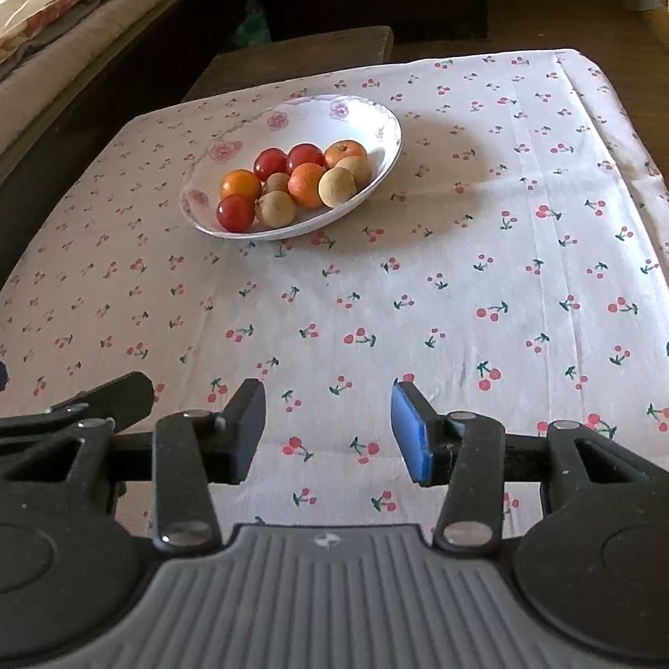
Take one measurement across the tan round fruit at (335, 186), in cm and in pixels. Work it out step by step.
Real size ≈ 2.7 cm
Opposite edges: (318, 195), (353, 178)
Size in pixels = sqrt((353 - 318)^2 + (195 - 178)^2) = 39 px
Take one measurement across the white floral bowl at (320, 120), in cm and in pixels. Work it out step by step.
Real size ≈ 18.4 cm
Opposite edges: (183, 212), (400, 126)
Size in pixels = sqrt((400 - 183)^2 + (212 - 126)^2) = 233 px
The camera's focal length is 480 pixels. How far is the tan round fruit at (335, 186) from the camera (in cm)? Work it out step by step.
Distance = focal length * real size / size in pixels = 480 * 2.7 / 39 = 33.2 cm
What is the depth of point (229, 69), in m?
0.637
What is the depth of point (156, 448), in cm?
8.0
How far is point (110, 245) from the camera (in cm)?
41.6
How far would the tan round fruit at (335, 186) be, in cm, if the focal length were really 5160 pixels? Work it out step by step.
Distance = focal length * real size / size in pixels = 5160 * 2.7 / 39 = 357.2 cm
